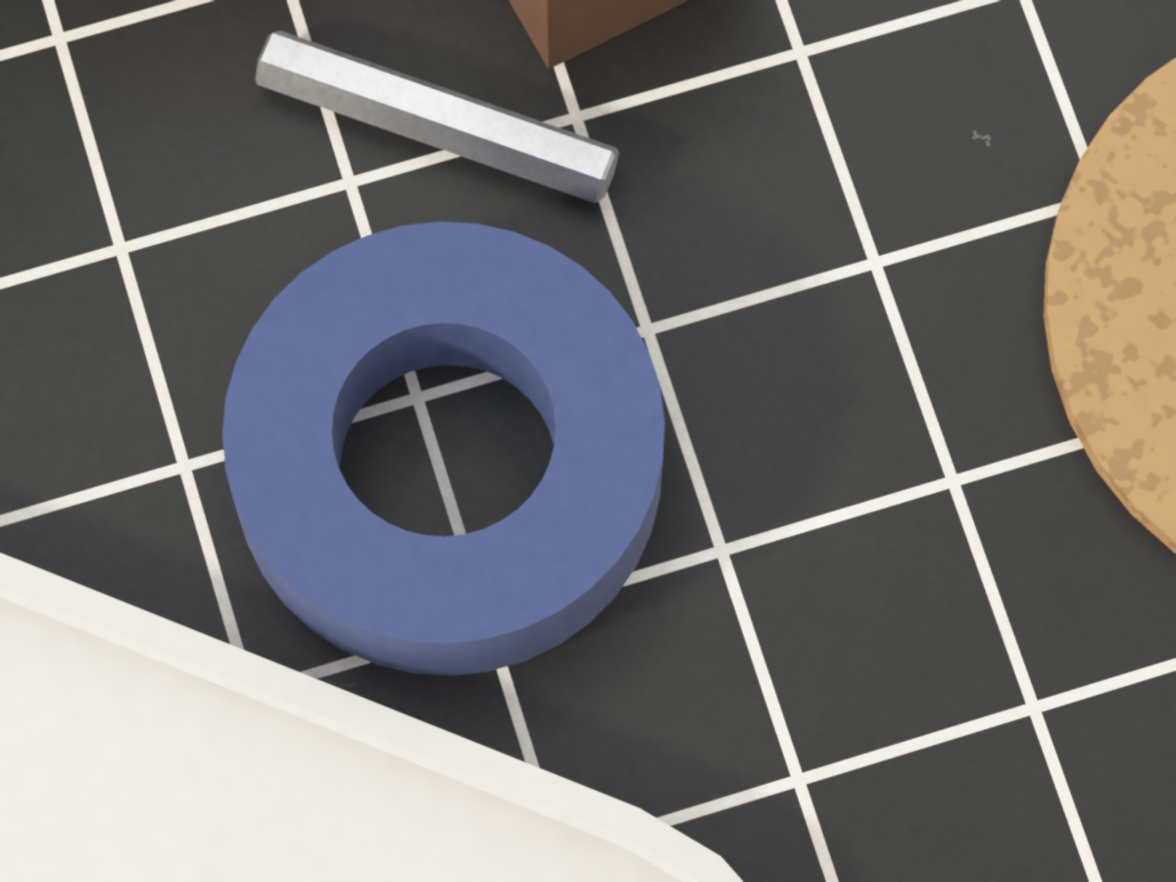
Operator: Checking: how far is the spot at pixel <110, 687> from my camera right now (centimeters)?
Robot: The spot at pixel <110, 687> lies at roughly 53.2 centimetres from the camera.
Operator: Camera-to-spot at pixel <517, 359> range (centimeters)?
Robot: The spot at pixel <517, 359> sits 53.5 centimetres from the camera.
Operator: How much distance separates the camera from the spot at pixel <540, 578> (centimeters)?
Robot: The scene depth at the spot at pixel <540, 578> is 52.1 centimetres.
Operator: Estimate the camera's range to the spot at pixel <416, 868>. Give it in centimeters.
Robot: The photo places the spot at pixel <416, 868> at a depth of 52.5 centimetres.
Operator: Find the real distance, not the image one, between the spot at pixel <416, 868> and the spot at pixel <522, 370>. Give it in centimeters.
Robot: The spot at pixel <522, 370> lies at a distance from the spot at pixel <416, 868> of about 7.4 centimetres.
